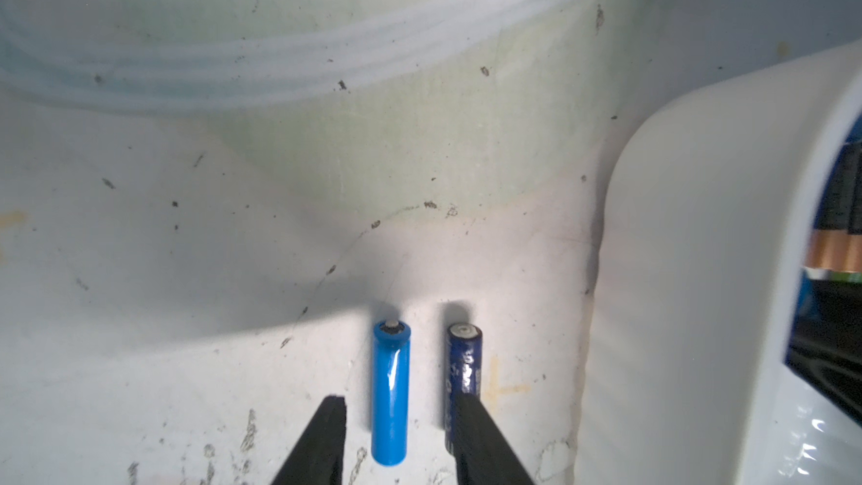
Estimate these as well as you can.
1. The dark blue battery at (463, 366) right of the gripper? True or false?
true
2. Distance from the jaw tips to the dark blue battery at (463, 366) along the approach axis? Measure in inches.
0.8 in
